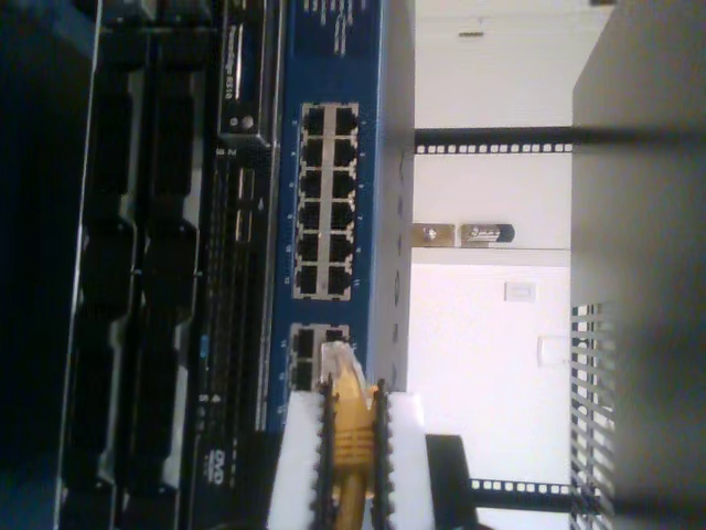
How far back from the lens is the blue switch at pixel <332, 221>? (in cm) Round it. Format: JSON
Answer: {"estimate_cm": 29}
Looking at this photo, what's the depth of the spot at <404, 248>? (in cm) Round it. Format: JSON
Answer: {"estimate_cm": 44}
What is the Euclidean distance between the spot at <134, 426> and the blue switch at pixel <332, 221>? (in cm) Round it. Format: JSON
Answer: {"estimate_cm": 12}
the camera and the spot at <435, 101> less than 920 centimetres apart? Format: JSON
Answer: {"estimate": true}
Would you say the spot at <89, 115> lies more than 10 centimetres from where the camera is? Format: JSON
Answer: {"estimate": true}
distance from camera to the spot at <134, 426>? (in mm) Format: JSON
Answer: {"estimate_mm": 280}
